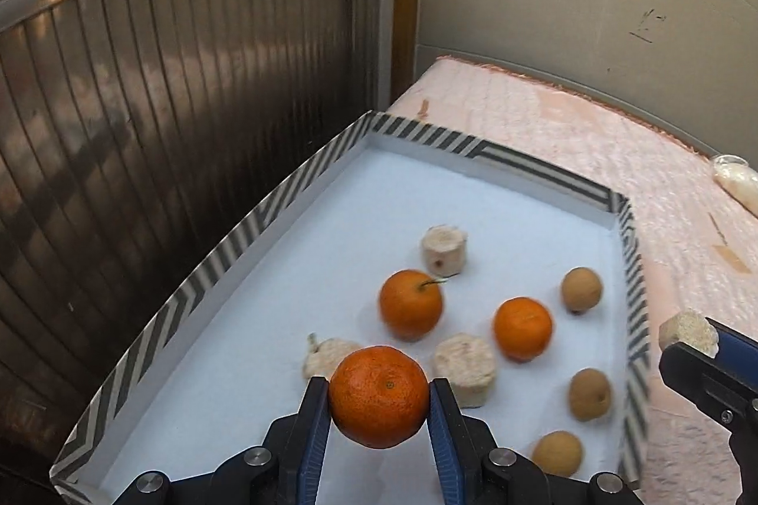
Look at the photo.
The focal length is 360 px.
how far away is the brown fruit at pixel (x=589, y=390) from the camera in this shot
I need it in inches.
It's roughly 5.8 inches from the lens.
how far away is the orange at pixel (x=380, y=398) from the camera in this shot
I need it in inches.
It's roughly 4.1 inches from the lens.
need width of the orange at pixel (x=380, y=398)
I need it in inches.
Approximately 1.2 inches.
